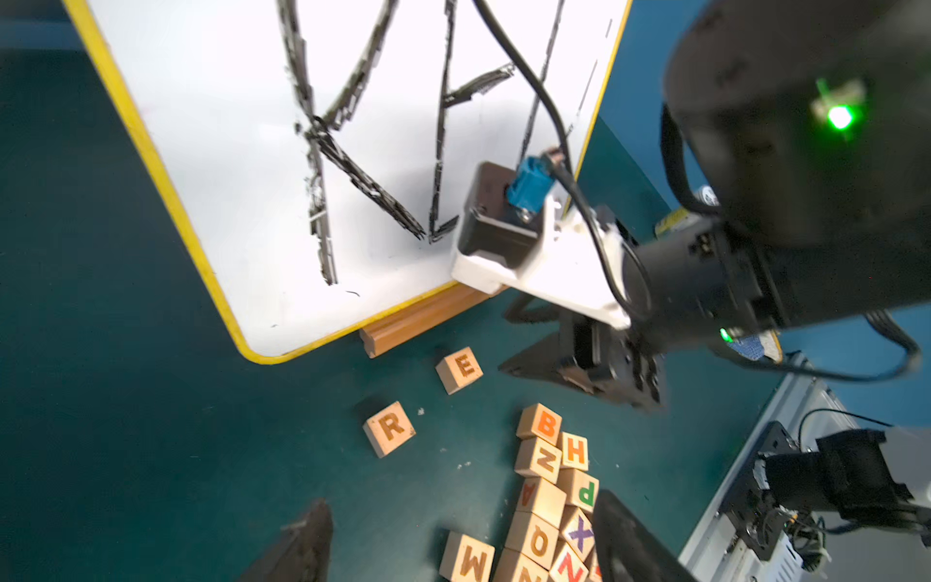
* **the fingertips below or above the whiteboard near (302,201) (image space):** Below.
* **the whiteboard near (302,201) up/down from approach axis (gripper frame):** 2 in up.
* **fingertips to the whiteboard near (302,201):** 6 in.
